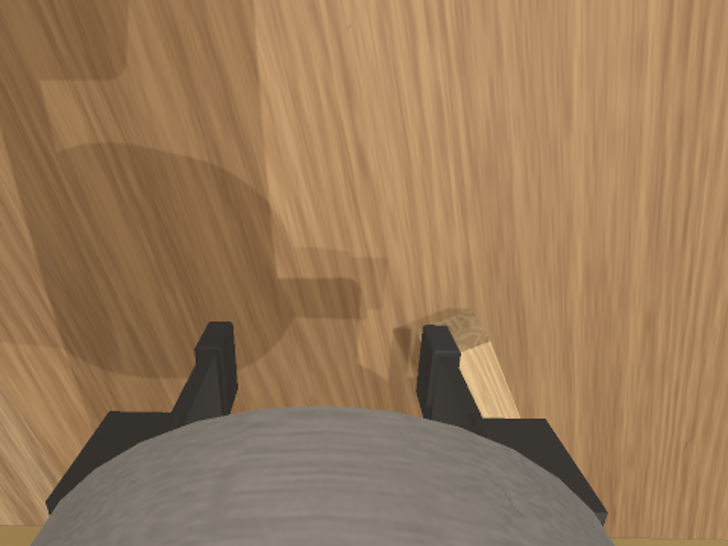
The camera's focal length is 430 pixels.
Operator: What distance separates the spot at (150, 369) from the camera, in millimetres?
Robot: 178 millimetres
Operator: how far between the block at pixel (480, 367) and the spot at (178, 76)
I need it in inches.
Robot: 5.5 inches
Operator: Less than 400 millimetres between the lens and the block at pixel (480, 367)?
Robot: yes
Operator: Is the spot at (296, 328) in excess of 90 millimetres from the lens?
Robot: yes
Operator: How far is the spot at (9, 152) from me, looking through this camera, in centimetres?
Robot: 14.0 centimetres
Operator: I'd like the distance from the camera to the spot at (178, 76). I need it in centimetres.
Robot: 13.4 centimetres
